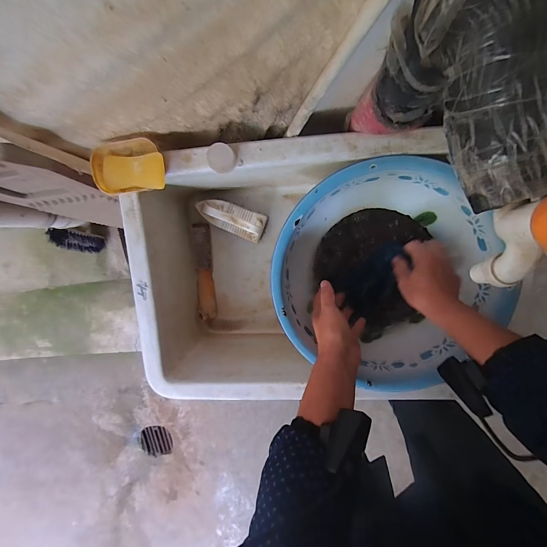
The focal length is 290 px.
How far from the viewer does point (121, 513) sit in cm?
167.1

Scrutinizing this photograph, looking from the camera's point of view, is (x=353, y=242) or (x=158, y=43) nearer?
(x=158, y=43)

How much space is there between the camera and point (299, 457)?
31.1cm

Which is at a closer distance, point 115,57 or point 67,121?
point 115,57

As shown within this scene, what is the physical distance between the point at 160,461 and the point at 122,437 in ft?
0.785

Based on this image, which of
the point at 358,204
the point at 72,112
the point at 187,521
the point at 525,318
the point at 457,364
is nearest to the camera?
the point at 72,112

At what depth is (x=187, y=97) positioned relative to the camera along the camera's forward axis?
0.322m

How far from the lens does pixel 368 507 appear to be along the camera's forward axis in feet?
1.506

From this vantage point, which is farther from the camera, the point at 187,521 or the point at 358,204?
the point at 187,521

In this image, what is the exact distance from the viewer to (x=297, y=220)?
44.5 centimetres

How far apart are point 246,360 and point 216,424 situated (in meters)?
1.006

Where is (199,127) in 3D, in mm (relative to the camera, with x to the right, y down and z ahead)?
(-109, -216, 433)

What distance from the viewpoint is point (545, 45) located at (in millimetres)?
149

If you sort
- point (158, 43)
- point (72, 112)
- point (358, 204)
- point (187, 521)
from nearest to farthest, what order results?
point (158, 43)
point (72, 112)
point (358, 204)
point (187, 521)

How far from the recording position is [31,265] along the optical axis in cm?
94.8

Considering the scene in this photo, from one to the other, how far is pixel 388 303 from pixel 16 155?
63.3 centimetres

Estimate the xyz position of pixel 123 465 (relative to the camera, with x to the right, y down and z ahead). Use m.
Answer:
(-0.828, 1.061, 1.616)

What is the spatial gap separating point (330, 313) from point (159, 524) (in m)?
1.885

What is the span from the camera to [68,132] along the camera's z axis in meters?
0.394

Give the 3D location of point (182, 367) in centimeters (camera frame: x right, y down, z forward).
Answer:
(-16.4, 17.1, 53.1)

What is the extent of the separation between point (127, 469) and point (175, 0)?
6.756ft

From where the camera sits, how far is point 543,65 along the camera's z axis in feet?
0.491

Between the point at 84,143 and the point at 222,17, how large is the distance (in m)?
0.321
